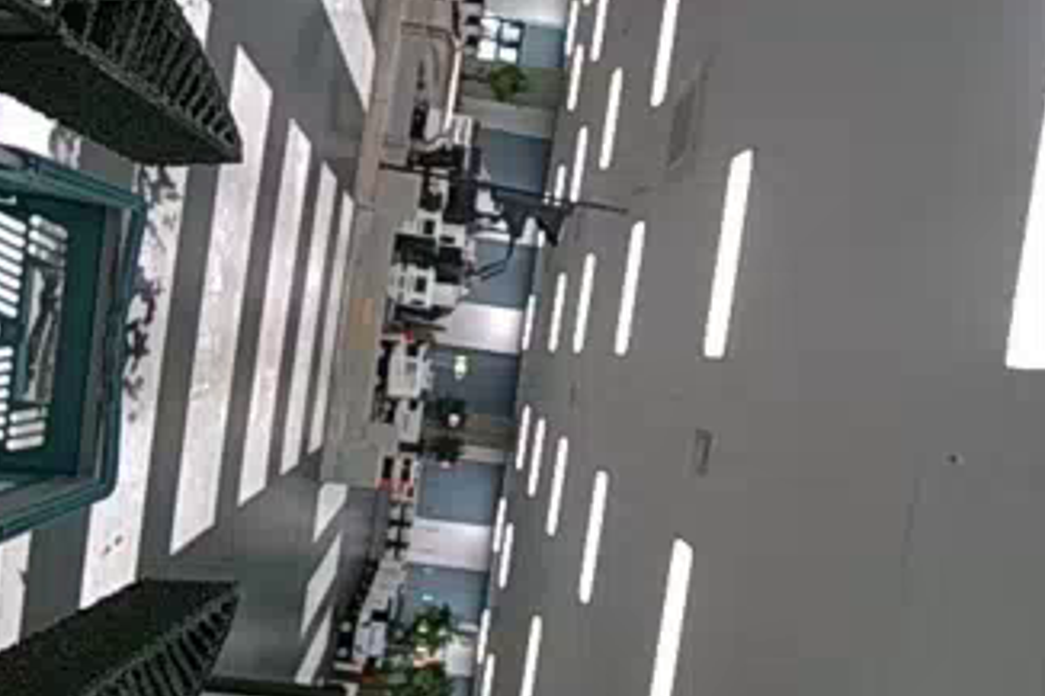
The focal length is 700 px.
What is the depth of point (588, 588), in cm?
658.6
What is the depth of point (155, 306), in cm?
254.8
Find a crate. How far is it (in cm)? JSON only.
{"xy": [33, 232], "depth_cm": 44.5}
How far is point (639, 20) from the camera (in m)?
8.07
